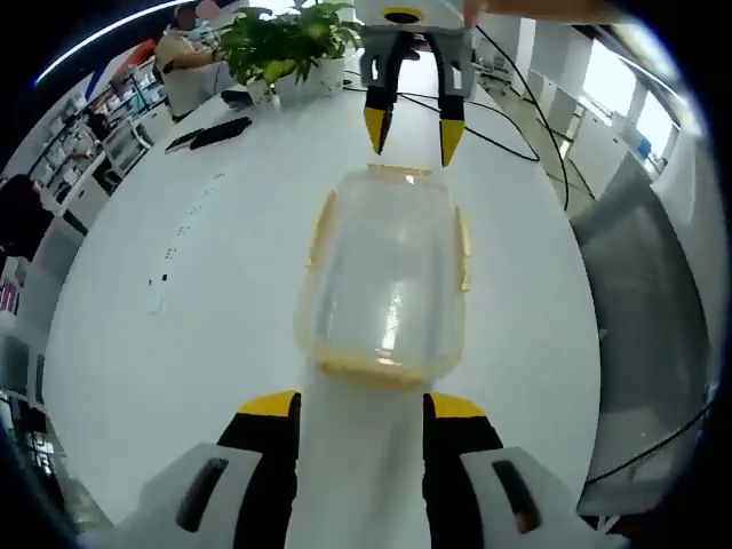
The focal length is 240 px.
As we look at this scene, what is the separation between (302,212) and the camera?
0.941 ft

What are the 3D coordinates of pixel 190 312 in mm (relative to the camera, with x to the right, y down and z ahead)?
(-201, 34, 229)

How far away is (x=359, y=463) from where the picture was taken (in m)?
0.162

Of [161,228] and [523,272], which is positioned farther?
[161,228]

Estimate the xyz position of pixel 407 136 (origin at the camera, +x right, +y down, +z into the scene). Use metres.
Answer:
(0.080, -0.262, 0.369)

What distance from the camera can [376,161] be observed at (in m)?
0.330

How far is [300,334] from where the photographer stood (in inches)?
8.52

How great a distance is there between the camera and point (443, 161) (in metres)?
0.190

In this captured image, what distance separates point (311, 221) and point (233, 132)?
1.288ft

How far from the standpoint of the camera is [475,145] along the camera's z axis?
0.361 metres

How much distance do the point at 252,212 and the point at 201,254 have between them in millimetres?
89

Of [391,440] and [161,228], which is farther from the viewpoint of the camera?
[161,228]

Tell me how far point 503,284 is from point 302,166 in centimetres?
32.3

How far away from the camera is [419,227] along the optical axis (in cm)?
27.0

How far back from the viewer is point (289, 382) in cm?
19.6

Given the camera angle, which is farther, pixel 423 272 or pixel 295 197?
pixel 295 197

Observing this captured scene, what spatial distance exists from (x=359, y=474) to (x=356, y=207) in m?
0.284

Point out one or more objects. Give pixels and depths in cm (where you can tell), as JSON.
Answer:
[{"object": "white table", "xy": [172, 297], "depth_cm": 23.9}, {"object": "potted plant", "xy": [281, 40]}, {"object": "clear plastic container", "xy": [384, 268]}, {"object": "grey chair", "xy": [646, 310]}]
